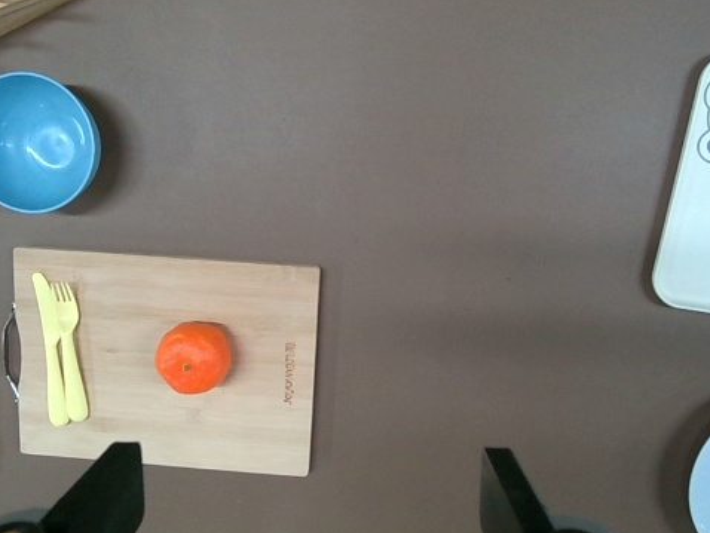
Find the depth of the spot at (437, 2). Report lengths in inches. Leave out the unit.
22.7
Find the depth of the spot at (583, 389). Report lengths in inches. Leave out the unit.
25.2
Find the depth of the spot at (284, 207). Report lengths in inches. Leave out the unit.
24.0
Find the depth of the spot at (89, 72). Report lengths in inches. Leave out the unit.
23.3
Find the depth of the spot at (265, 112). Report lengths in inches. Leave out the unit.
23.4
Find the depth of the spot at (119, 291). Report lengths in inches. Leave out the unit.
24.2
